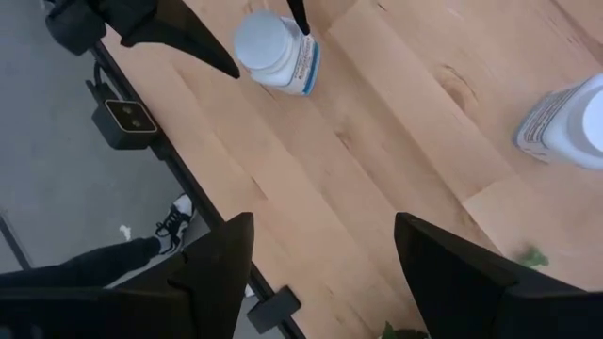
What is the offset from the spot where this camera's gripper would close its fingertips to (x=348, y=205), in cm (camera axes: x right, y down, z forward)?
(3.5, 1.4, 17.4)

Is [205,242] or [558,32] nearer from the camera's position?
[205,242]

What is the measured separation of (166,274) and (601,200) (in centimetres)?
29.4

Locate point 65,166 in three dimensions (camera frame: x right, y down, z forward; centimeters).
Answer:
(-120.8, -2.2, 157.8)

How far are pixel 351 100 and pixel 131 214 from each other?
4.794 feet

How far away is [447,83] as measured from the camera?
9.78 inches

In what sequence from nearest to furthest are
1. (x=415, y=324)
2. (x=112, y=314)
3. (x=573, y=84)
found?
(x=112, y=314), (x=573, y=84), (x=415, y=324)

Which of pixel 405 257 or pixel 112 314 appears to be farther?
pixel 405 257

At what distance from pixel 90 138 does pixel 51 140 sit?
0.953 ft

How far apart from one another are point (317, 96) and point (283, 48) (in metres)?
0.08

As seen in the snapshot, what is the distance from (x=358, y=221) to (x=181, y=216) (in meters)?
1.17

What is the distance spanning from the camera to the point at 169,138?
0.34m

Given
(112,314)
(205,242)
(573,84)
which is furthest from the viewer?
(573,84)

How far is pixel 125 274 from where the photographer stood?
1.16 m

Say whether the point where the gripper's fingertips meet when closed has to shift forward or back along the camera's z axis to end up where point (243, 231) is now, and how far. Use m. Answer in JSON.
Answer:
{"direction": "back", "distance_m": 0.019}

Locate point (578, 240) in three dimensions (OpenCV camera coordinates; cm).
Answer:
(20.9, 5.3, 22.8)

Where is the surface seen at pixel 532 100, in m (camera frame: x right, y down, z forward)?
(0.177, -0.053, 0.231)

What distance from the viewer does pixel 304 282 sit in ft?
0.99

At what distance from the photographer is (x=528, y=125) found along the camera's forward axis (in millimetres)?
219

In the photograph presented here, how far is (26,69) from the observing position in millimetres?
1615

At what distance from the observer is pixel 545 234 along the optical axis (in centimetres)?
23.4

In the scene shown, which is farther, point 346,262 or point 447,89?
point 346,262

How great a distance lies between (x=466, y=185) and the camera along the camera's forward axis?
0.25 meters

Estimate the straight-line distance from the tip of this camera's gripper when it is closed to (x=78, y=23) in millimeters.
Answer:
175

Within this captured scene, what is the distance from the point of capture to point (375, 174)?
273 mm

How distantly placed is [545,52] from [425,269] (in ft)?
0.77

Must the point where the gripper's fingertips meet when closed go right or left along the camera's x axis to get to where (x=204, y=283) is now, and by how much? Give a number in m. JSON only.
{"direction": "left", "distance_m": 0.030}
